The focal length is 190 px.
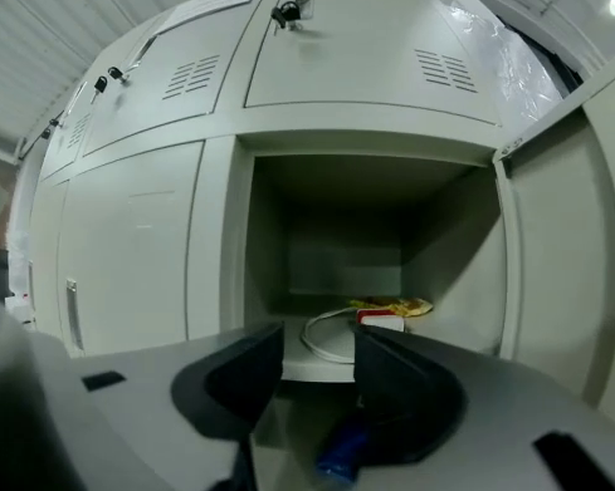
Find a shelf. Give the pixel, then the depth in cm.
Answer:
(315, 371), 17.7 cm

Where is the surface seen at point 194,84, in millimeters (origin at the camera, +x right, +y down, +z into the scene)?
(-130, -175, 153)

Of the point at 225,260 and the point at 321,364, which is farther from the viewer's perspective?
the point at 321,364

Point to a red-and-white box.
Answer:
(381, 322)

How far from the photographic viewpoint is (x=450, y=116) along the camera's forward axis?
4.90 inches

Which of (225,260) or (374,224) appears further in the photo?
(374,224)

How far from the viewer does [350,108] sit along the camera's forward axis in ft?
0.44

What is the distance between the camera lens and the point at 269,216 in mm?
354

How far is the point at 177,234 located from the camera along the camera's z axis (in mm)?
139

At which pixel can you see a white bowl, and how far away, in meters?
(326, 335), 0.253 meters

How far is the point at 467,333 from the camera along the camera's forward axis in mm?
220

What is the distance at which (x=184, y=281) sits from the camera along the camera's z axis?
13.6 centimetres

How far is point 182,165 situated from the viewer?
144 mm

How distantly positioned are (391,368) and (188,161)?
0.20 metres

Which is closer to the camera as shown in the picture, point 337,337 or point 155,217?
point 155,217

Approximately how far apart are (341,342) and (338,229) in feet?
1.16

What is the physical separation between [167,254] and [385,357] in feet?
0.55

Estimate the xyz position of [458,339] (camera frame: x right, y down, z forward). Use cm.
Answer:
(22.0, 14.5, 22.0)

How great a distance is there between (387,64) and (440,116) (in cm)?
7.8

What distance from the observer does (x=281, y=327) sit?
0.10 metres
